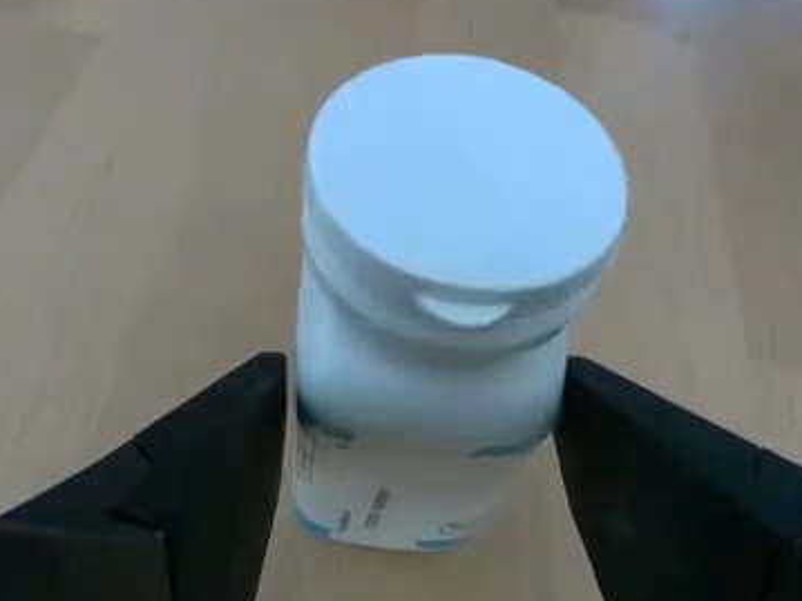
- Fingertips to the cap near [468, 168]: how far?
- ~1.6 inches
